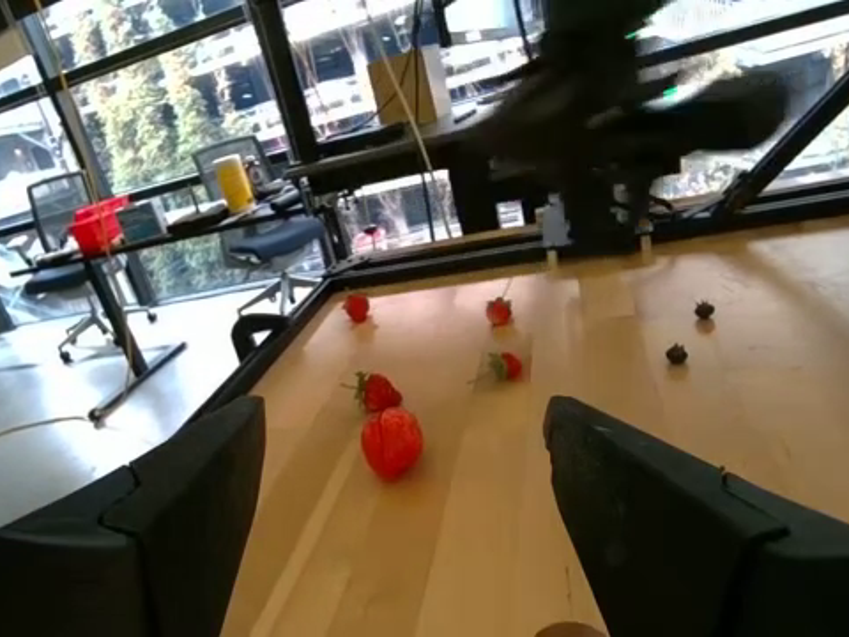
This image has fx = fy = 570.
With columns numbered from the right edge, is the column shift that would bring the dark berry @ (676,354) to the centre negative or positive?

positive

If the dark berry @ (676,354) were pushed a little toward the right edge of the frame, would it get farther from the centre?

yes

